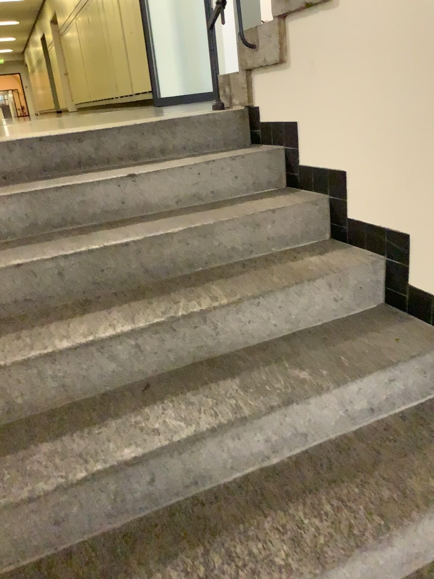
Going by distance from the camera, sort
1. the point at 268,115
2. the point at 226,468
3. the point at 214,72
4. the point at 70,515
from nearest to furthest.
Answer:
1. the point at 70,515
2. the point at 226,468
3. the point at 268,115
4. the point at 214,72

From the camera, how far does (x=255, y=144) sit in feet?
6.98

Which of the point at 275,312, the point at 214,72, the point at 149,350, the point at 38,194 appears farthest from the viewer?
the point at 214,72

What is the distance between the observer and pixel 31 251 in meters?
1.49

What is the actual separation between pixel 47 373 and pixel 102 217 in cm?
70

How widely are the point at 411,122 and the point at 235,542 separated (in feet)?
3.76

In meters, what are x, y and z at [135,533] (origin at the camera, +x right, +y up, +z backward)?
(-0.18, -0.55, -1.06)

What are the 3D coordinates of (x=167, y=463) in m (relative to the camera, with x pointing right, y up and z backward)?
(-0.11, -0.41, -1.10)

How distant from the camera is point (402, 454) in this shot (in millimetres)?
1195

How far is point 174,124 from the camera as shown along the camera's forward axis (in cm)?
206

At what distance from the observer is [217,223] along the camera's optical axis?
164cm

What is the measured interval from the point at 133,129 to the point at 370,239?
1090 millimetres

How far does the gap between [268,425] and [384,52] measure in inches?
42.2

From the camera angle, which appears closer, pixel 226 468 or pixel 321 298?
pixel 226 468

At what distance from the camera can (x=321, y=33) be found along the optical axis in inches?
62.8

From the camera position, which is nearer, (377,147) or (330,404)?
(330,404)

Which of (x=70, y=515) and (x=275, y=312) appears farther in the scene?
(x=275, y=312)

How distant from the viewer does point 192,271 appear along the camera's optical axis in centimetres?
162

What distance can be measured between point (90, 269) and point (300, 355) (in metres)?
0.69

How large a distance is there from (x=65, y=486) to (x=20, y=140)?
140 centimetres

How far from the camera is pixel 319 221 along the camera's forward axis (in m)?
1.78

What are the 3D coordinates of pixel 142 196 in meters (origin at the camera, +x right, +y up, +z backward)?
(-0.27, 0.32, -1.79)

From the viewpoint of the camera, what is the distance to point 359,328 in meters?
1.48
